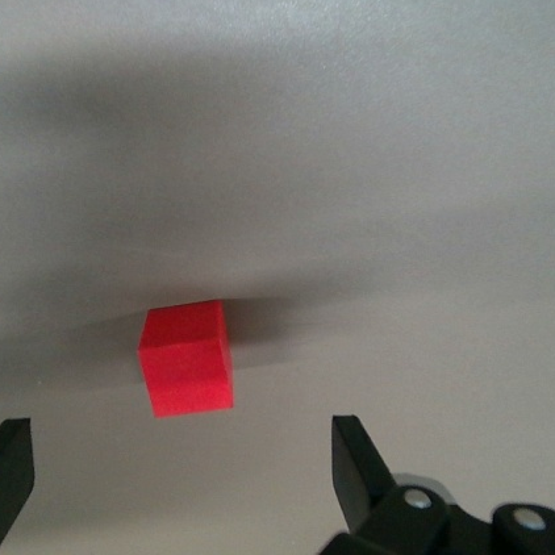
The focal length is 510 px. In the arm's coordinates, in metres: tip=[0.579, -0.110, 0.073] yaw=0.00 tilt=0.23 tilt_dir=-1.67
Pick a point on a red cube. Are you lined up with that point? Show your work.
Red cube: at (187, 359)
Where the gripper would land: (191, 345)
Gap right in the picture ≈ -0.002 m
Gap up in the picture ≈ -0.006 m
Picture right, in the arm's axes = (cos(yaw), sin(yaw)) = (cos(0.00), sin(0.00)) = (1.000, 0.000)
Picture up, in the arm's axes = (-sin(yaw), cos(yaw)) = (0.000, 1.000)
Move = gap right × picture right + gap up × picture up = -0.002 × (1.000, 0.000) + (-0.006) × (0.000, 1.000) = (-0.002, -0.006) m
New position = tip + move = (0.579, -0.110) + (-0.002, -0.006) = (0.577, -0.116) m
Length of the move = √((-0.002)² + (-0.006)²) = 0.006 m
Lined up (within 0.02 m)? 0.006 < 0.02, so yes
